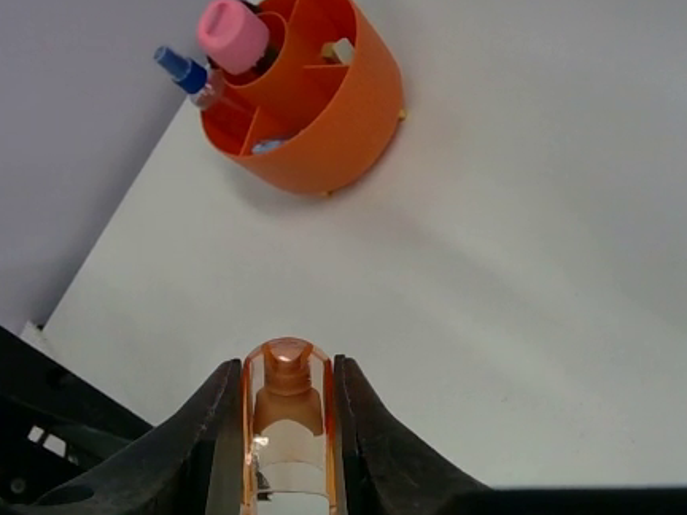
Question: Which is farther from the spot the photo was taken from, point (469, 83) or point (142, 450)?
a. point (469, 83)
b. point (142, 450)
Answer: a.

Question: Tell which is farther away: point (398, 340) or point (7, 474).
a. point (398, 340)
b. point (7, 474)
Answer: a.

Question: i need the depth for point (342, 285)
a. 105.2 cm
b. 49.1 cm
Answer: b.

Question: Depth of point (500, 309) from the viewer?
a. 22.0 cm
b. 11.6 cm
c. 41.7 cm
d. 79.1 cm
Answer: c.

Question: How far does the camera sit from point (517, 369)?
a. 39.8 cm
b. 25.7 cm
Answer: a.

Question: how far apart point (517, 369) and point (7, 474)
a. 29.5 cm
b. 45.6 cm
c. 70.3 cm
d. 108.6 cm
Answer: a.

